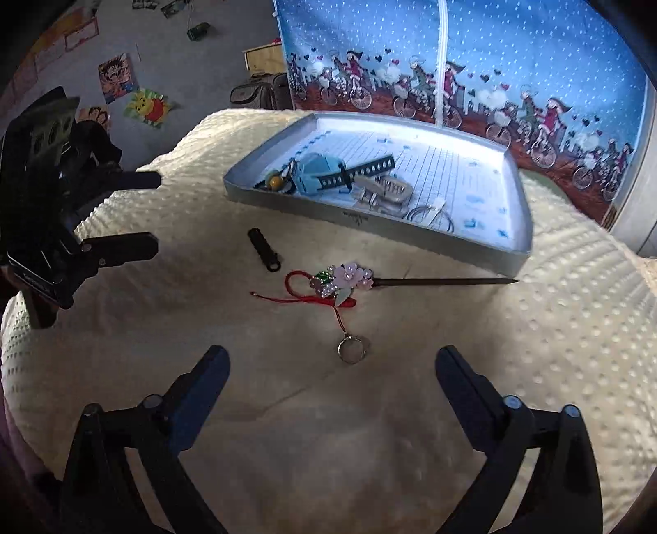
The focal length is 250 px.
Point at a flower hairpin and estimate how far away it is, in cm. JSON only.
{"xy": [338, 280], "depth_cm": 20.4}
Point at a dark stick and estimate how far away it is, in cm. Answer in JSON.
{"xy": [380, 282], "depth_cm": 20.7}
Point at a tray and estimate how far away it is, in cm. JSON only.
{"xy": [459, 167], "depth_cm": 29.9}
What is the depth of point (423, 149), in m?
0.334
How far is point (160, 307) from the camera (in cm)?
20.1
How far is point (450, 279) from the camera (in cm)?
19.7
